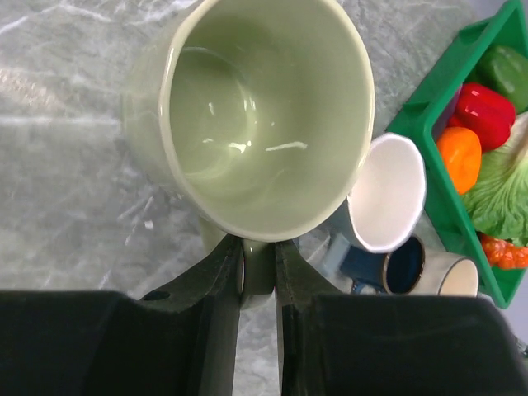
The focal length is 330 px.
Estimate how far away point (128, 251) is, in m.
0.245
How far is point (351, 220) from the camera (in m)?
0.208
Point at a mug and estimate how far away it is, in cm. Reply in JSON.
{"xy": [380, 212], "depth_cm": 25.1}
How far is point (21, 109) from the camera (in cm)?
20.0
